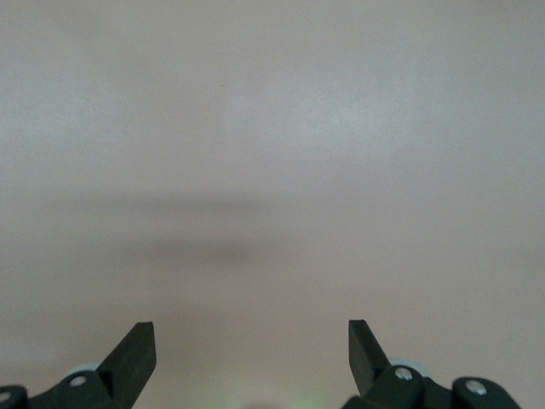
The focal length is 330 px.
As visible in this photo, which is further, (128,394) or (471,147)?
(471,147)

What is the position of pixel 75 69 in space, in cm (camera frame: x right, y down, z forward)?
(-36.2, -24.8, 59.2)

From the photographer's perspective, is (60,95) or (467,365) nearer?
(60,95)

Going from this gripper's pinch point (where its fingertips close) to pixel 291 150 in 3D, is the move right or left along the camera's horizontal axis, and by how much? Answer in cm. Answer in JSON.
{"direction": "right", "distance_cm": 4.2}

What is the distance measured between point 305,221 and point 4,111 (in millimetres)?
597

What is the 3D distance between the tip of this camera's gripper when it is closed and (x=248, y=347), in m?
0.563

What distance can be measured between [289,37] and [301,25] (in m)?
0.028

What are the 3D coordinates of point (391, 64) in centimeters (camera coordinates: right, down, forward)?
(20.6, -24.9, 57.7)

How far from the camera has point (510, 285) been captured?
63.8cm

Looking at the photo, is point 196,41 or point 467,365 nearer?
point 196,41

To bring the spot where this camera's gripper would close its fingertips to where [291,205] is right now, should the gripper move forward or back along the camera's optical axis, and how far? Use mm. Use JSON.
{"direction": "forward", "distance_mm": 462}

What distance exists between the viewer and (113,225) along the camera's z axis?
2.095 ft

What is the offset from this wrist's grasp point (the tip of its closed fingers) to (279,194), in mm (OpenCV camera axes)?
(20, -81, 459)

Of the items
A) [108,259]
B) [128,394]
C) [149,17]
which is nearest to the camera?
[128,394]

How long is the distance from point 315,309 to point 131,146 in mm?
474

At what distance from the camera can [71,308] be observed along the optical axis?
670mm

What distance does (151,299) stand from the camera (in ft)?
2.176

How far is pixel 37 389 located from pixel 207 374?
0.372m

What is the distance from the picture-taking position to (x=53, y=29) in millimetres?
583

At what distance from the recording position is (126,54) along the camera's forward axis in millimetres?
587

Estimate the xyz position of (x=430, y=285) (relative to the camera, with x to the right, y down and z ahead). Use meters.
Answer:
(0.305, 0.157, 0.642)

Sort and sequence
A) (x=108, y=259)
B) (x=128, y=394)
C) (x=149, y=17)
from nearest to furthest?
(x=128, y=394) < (x=149, y=17) < (x=108, y=259)

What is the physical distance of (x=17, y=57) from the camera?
23.29 inches

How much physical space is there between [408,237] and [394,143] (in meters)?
0.180

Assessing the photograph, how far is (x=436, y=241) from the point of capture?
0.628m

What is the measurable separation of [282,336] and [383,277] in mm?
237

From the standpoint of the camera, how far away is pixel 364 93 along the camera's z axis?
0.587 metres
